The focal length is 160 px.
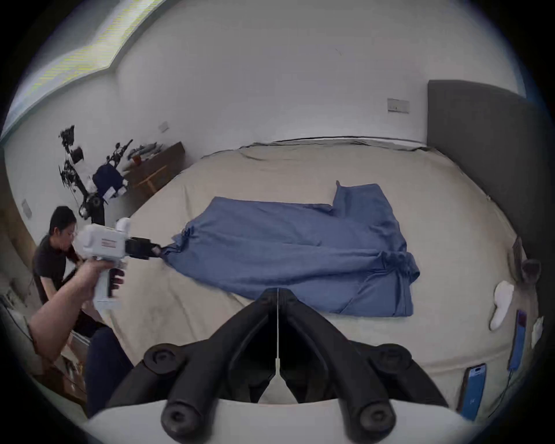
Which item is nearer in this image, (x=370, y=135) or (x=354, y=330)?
(x=354, y=330)

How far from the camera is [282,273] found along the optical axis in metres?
0.311

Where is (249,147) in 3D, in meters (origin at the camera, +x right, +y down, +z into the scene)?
(-0.229, -0.611, 1.238)

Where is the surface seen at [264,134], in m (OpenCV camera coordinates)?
(-0.105, -0.700, 1.186)

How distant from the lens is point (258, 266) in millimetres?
340

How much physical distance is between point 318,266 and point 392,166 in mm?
590

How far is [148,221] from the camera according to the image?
667mm

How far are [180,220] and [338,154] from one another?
794 millimetres

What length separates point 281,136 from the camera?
1.164 meters

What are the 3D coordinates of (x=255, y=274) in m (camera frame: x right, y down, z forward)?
(-0.044, 0.106, 0.322)

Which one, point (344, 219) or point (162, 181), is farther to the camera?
point (162, 181)

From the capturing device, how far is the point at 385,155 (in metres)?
0.666

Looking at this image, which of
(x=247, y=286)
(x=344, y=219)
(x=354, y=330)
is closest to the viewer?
(x=354, y=330)

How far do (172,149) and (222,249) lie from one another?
153.5 cm

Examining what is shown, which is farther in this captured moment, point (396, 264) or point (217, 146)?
point (217, 146)

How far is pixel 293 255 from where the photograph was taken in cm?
34.2

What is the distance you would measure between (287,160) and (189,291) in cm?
72.6

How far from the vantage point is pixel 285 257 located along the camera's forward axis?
34.4 centimetres

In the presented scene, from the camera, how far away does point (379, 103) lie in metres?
0.756

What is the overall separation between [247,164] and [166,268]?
27.81 inches

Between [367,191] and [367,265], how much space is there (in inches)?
10.73

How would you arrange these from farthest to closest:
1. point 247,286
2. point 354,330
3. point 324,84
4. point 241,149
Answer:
point 241,149 > point 324,84 > point 247,286 > point 354,330

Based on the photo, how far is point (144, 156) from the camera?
1204mm
